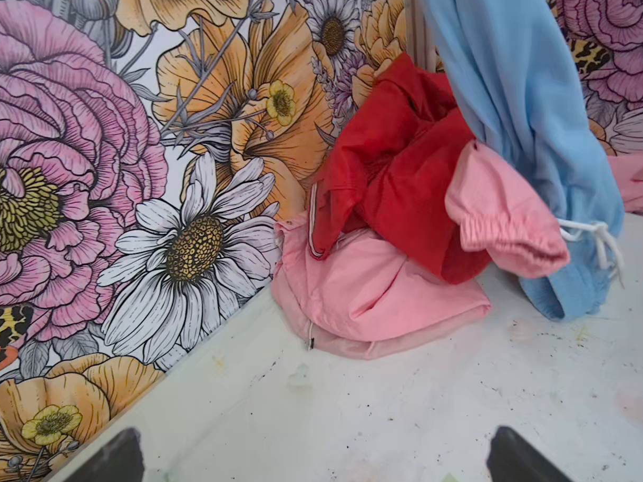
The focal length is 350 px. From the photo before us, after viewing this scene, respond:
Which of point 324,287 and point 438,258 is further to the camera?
point 324,287

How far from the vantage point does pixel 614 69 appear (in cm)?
54.3

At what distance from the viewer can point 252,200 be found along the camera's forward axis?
589 millimetres

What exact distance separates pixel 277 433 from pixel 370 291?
205 mm

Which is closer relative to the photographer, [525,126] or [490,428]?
[525,126]

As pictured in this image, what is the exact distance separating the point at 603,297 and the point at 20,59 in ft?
2.259

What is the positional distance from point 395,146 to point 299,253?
0.769 feet

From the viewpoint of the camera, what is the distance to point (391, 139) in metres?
0.538

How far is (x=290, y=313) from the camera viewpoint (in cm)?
54.5

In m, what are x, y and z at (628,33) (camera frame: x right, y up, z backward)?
(0.435, 0.273, -0.511)

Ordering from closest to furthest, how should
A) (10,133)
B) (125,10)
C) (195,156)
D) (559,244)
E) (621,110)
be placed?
1. (559,244)
2. (10,133)
3. (125,10)
4. (195,156)
5. (621,110)

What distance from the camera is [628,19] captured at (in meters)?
0.504

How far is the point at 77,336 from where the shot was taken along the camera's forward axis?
1.528 feet

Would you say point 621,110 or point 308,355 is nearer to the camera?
point 308,355

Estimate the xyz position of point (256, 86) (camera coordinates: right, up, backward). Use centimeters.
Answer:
(-9.8, 21.6, -53.7)

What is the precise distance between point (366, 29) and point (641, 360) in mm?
610

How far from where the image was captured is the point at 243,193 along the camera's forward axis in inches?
22.65

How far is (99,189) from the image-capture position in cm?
43.6

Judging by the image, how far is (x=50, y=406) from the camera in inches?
18.40

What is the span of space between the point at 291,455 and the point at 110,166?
1.288 ft

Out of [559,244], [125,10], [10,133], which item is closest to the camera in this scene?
[559,244]

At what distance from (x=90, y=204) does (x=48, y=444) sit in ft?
1.055

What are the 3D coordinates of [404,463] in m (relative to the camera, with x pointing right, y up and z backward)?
(0.089, -0.225, -0.378)
